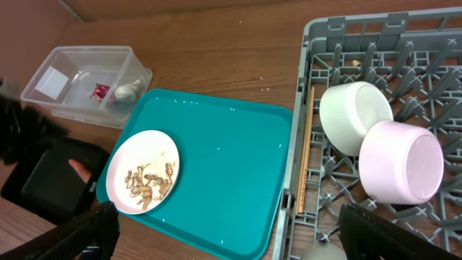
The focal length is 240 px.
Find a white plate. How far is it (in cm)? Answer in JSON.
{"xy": [149, 147], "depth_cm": 54.6}
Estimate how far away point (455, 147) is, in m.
0.347
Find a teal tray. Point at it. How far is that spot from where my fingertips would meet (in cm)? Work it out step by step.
Where the fingertips would meet: at (228, 214), depth ≈ 9.5 cm
Teal tray: at (229, 133), depth ≈ 50.6 cm
Forward = object depth - fingertip depth = 50.6 - 9.5 = 41.1 cm
Right of the fingertips ≈ 0.2 cm
Down from the fingertips ≈ -2.5 cm
Distance = √(forward² + right² + down²) = √(41.1² + 0.2² + (-2.5)²) = 41.2 cm
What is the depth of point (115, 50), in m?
0.602
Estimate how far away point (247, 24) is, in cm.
63.7
